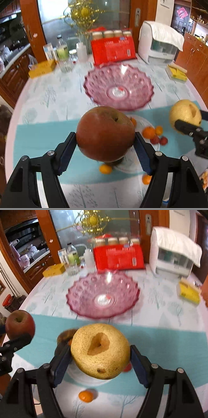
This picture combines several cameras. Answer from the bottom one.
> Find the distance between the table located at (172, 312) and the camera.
340 mm
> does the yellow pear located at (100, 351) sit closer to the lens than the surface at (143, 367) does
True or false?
false
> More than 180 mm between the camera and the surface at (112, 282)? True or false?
true
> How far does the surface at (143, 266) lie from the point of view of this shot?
509 mm
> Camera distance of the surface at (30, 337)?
121 mm
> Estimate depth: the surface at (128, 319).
346 mm
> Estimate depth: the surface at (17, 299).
1093 mm
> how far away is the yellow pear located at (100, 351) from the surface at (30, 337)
118 mm
